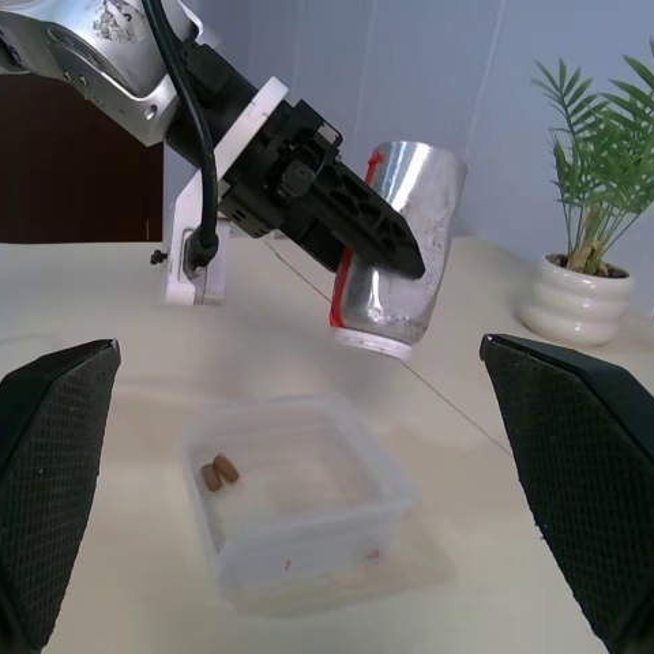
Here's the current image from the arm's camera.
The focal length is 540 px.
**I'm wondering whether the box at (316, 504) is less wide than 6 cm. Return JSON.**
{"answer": false}

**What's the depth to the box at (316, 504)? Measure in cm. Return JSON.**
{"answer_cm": 31.1}

